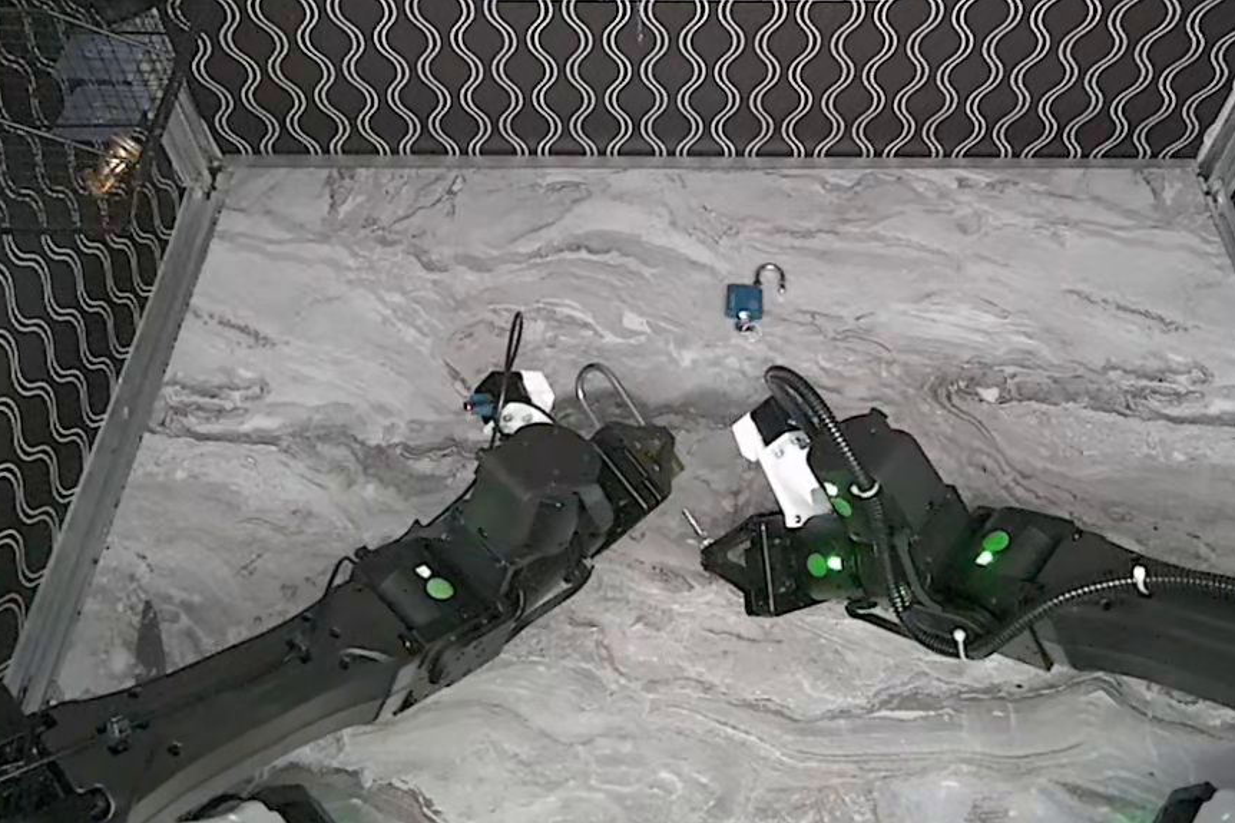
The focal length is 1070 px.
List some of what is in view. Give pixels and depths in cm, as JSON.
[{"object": "large brass padlock", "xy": [578, 402], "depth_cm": 105.7}, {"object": "small blue padlock", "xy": [744, 304], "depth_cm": 109.0}, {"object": "black wire mesh basket", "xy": [47, 98], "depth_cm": 93.6}]
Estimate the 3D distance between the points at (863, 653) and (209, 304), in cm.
72.9
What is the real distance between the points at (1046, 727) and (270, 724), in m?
0.62
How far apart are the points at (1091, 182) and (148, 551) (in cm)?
103.7
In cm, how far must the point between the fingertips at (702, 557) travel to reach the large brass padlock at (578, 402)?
28.1
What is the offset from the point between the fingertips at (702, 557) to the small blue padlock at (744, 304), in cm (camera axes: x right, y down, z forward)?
5.4, -18.6, 27.3
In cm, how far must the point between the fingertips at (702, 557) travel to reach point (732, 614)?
11.8
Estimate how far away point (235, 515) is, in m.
0.96
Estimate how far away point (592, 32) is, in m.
1.15
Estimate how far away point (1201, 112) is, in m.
1.21
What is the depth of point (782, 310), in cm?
110.0
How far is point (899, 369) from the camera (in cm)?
105.6
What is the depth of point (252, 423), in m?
1.02
